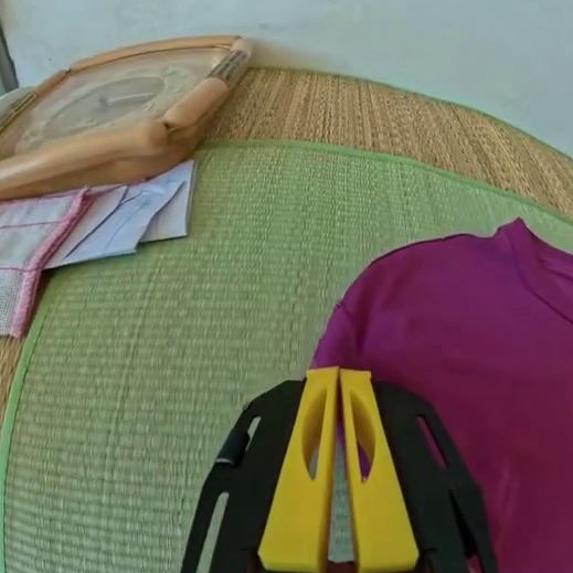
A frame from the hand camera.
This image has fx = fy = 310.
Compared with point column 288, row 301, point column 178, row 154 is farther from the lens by 8.5 centimeters.
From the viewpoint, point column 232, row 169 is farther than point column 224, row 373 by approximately 13.7 centimeters.
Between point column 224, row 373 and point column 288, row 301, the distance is 7.8 centimeters.
